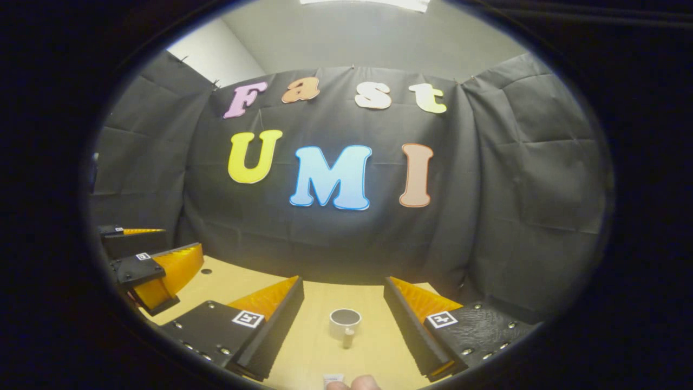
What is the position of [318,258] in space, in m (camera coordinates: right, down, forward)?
(-0.130, 0.301, 0.740)

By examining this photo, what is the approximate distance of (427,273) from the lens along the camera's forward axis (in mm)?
736

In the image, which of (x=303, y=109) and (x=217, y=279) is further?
(x=303, y=109)

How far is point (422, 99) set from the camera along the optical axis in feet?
2.604

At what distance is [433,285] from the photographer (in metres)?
0.720

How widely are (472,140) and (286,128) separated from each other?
39.44 inches

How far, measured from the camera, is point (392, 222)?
0.739 meters

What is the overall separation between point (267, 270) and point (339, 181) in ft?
2.003

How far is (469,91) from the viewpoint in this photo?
741 millimetres

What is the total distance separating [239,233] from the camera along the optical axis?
2.458ft

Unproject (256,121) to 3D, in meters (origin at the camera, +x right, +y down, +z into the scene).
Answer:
(-0.512, -0.499, 0.790)

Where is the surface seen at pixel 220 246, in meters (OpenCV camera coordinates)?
(-0.704, 0.296, 0.747)

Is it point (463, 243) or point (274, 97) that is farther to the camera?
point (274, 97)

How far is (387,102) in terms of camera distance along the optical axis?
79.1 cm

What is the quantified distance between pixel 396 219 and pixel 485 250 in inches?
19.13

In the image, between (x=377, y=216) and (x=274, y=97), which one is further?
(x=274, y=97)

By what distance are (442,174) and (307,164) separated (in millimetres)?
638

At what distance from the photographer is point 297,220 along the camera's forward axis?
75.0cm

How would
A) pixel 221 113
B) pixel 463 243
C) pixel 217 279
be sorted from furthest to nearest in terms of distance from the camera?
pixel 221 113, pixel 463 243, pixel 217 279

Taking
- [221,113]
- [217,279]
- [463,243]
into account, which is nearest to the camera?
[217,279]

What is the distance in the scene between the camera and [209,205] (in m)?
0.756

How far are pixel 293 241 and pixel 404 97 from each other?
1036mm

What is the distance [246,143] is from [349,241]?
768 mm
